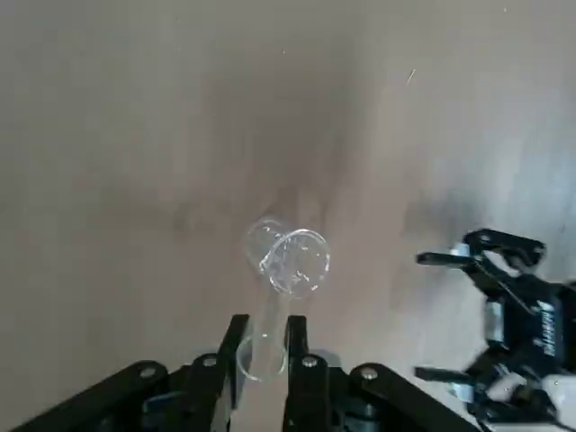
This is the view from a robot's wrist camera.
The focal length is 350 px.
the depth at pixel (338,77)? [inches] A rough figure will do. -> Somewhere near 11 in.
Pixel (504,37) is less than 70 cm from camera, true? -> yes
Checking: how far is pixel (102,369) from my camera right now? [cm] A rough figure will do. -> 25 cm from the camera.
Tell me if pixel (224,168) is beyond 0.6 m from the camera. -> no
